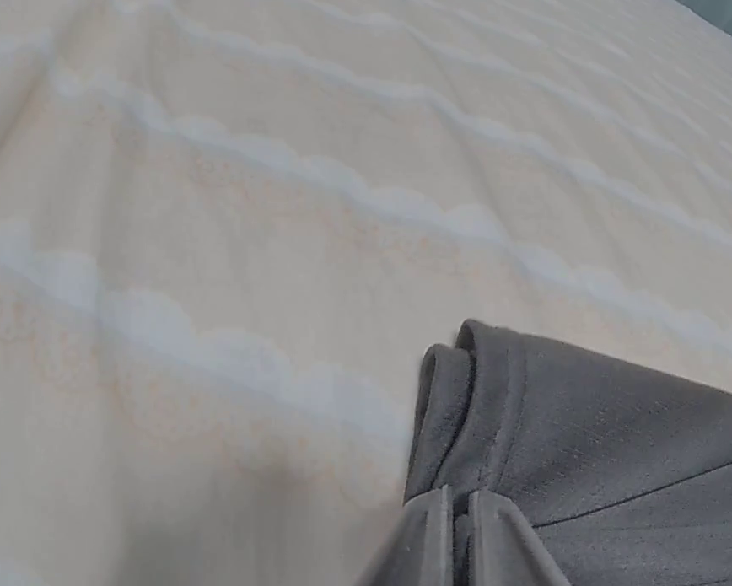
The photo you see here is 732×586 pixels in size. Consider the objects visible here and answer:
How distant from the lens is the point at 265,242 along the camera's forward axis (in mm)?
140

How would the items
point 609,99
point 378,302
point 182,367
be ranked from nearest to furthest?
point 182,367 < point 378,302 < point 609,99

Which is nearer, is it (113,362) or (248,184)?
(113,362)

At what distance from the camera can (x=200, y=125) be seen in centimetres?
16.7

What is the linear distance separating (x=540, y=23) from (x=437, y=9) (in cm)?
11.0

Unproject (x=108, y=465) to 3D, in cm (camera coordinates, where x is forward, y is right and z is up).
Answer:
(9.6, -6.2, -4.0)

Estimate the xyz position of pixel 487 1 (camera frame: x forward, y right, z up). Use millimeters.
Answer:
(328, 97, 258)

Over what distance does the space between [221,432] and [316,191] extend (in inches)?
3.47

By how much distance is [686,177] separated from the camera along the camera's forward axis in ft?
0.756

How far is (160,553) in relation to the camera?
0.088m

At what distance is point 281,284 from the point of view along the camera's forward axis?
13.3cm

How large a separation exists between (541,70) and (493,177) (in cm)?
14.4

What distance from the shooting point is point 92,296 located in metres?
0.118

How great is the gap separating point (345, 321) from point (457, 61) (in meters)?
0.195

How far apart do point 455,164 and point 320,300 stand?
0.090 meters

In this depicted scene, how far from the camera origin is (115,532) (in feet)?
0.288

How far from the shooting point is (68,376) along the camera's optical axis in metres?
0.105

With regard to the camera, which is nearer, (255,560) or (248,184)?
(255,560)

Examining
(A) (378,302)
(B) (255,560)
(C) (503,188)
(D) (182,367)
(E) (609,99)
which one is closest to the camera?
(B) (255,560)

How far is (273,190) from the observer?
154 millimetres

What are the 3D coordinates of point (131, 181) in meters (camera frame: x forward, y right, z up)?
(0.143, -0.081, 0.037)

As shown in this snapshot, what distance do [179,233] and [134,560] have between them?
0.091m

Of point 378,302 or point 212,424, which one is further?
point 378,302
